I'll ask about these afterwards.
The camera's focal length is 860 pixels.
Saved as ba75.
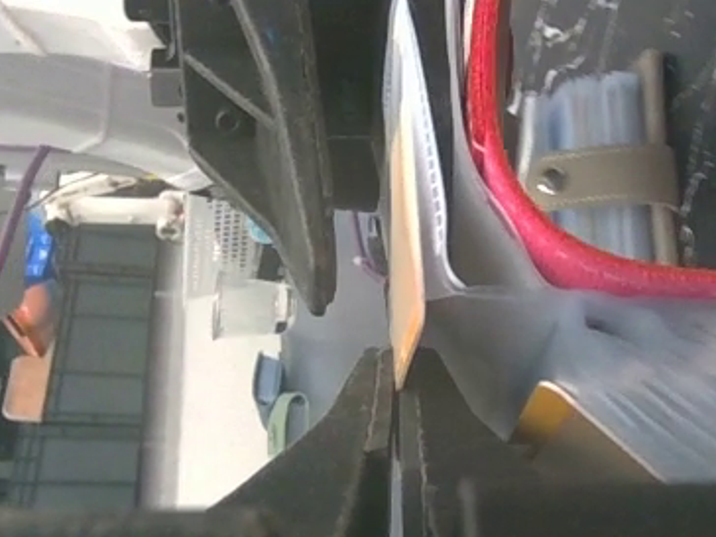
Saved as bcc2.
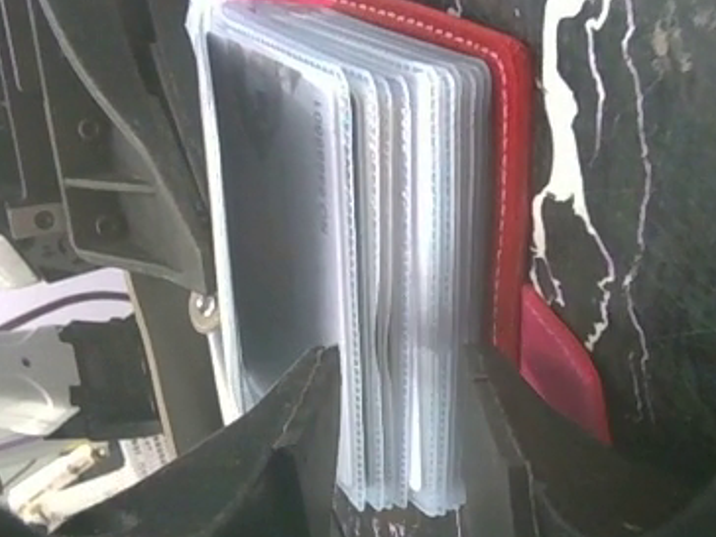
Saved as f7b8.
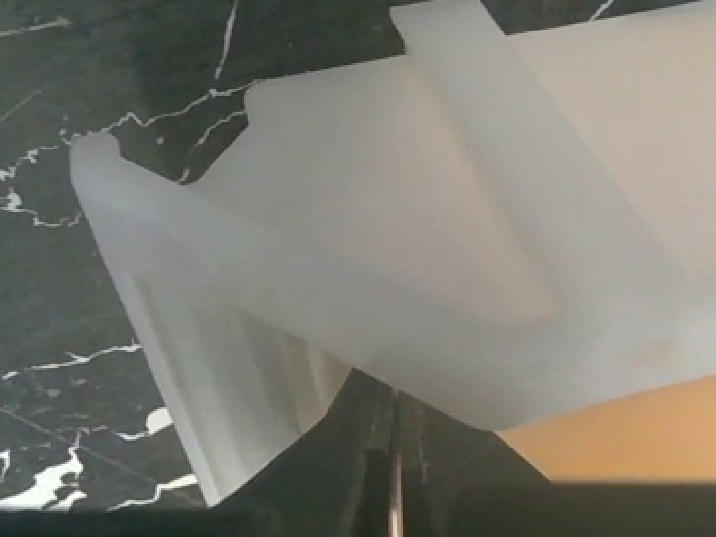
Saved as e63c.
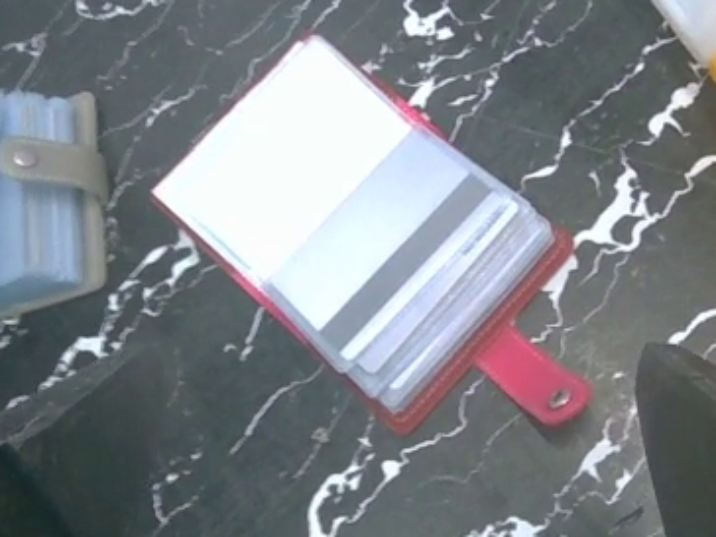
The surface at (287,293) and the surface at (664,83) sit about 18cm from each other.
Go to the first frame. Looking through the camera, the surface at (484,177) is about 14cm away.
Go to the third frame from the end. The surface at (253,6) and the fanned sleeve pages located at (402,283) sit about 7cm from each other.
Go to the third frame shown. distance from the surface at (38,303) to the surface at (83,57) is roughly 5cm
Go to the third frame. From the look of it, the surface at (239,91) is 14cm from the camera.
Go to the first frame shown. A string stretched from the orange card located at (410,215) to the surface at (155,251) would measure 297cm.
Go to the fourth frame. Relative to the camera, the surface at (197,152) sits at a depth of 36cm.
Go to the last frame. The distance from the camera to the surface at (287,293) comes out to 34cm.
